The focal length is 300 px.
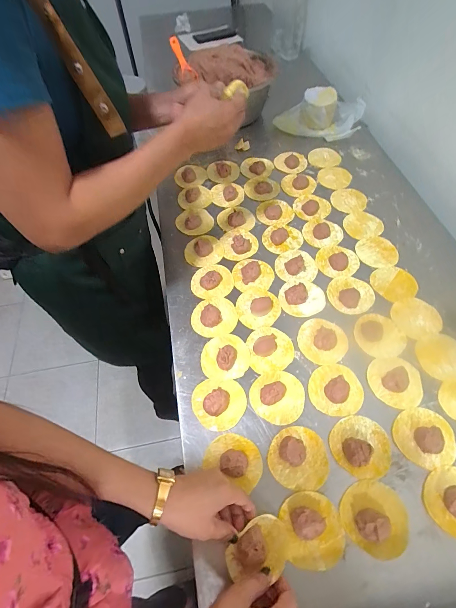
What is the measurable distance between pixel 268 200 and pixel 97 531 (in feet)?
2.166

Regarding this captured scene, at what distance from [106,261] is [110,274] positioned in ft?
0.088

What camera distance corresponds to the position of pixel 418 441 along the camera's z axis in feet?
1.396

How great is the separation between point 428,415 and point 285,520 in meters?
0.256

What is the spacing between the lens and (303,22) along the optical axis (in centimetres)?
109.7

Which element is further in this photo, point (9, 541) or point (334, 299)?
point (334, 299)

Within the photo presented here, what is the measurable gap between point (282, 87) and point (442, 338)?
1.176m

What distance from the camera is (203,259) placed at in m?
0.624

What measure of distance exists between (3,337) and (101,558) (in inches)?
54.03

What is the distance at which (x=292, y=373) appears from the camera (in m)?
0.492

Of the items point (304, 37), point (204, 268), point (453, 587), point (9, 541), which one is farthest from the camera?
point (304, 37)

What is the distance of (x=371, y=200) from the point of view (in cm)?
69.8

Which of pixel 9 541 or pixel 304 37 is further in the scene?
pixel 304 37

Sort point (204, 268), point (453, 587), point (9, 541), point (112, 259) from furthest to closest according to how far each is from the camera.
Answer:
point (204, 268) → point (112, 259) → point (453, 587) → point (9, 541)

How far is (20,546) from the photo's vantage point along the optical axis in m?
0.181

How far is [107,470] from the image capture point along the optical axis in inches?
12.52

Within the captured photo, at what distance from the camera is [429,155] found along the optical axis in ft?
2.700

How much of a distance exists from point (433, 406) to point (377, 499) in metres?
0.162

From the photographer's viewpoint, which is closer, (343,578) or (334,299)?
(343,578)

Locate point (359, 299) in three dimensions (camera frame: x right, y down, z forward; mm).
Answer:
(242, -8, 558)

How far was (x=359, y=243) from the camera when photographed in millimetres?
632

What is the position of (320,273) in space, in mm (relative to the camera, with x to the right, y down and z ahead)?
(183, -60, 598)

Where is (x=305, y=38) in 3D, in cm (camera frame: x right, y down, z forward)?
(27.9, -95.8, 109.7)
